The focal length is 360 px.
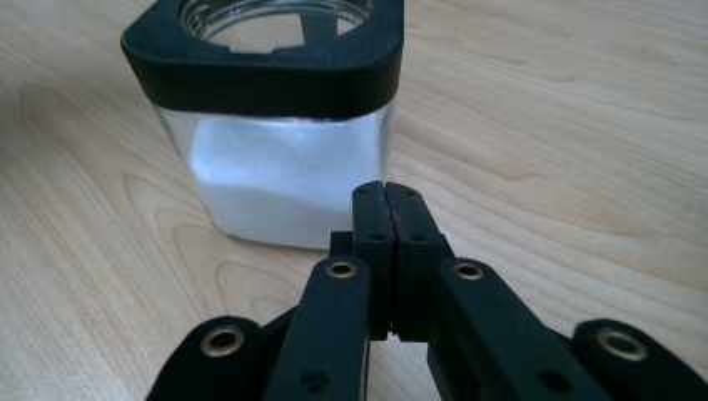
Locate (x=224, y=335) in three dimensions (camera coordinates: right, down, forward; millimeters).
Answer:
(-21, 22, 60)

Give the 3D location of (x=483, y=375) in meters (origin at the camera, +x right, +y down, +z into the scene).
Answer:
(0.019, 0.026, 0.053)

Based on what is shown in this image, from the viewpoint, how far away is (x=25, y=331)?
0.12 meters

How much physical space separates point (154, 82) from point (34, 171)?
0.14 m

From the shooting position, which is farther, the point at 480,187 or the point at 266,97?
the point at 480,187

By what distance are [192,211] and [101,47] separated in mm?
188

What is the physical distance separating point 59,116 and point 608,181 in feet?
0.96

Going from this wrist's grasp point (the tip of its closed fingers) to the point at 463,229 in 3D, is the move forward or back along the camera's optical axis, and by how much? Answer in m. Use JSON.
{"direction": "forward", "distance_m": 0.040}

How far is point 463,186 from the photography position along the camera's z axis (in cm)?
16.8

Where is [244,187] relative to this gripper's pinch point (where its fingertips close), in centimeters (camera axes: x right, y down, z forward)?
(-4.4, -1.1, 0.6)

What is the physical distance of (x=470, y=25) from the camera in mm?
274

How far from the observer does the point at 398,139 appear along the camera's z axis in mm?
190

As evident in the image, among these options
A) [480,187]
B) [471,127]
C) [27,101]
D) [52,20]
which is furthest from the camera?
[52,20]

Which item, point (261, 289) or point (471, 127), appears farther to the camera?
point (471, 127)

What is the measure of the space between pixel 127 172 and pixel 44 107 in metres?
0.09

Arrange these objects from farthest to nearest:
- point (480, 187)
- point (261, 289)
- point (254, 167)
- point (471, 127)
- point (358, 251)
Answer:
1. point (471, 127)
2. point (480, 187)
3. point (261, 289)
4. point (254, 167)
5. point (358, 251)

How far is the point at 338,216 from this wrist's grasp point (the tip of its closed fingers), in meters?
0.01

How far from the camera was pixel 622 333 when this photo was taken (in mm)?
58

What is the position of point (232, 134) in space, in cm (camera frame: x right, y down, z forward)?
(-3.4, -1.9, 10.3)

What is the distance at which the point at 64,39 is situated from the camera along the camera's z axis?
0.878 feet

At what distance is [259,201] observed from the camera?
0.402 ft

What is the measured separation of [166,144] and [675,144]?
264 millimetres

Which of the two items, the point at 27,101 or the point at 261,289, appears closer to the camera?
the point at 261,289

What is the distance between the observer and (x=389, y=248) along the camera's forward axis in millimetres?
78

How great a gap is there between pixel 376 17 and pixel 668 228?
5.92 inches

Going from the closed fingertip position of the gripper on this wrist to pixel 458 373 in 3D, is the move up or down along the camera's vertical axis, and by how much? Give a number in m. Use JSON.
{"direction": "down", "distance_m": 0.024}

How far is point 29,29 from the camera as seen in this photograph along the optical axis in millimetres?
279
